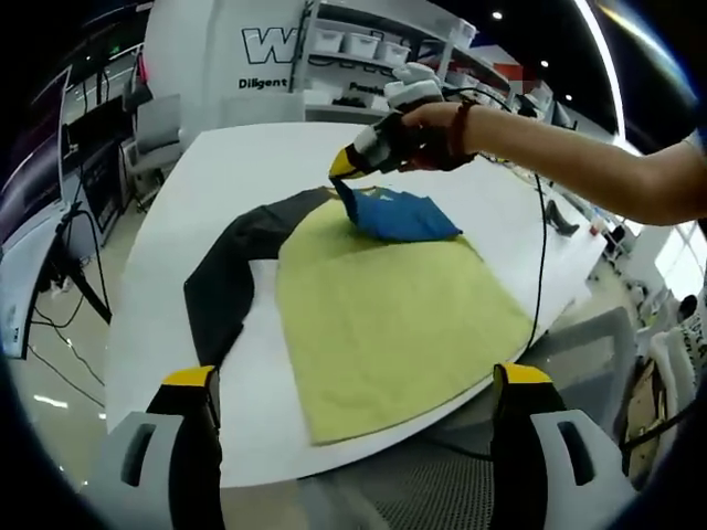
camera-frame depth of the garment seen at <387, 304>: 11.6 in
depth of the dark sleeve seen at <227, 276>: 10.5 in
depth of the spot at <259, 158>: 22.0 in
